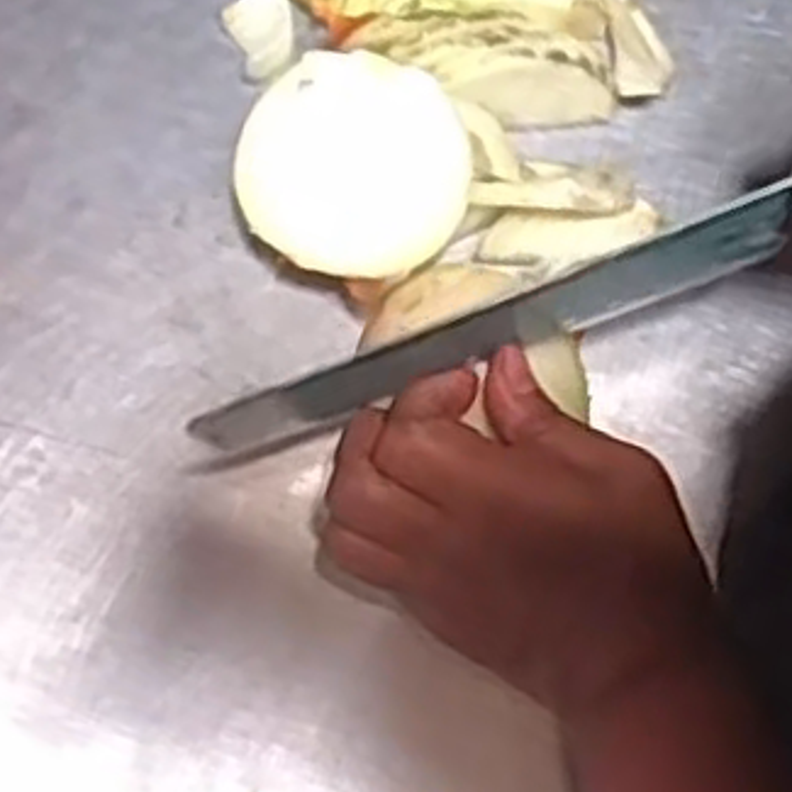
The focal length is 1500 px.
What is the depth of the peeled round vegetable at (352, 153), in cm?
49.8
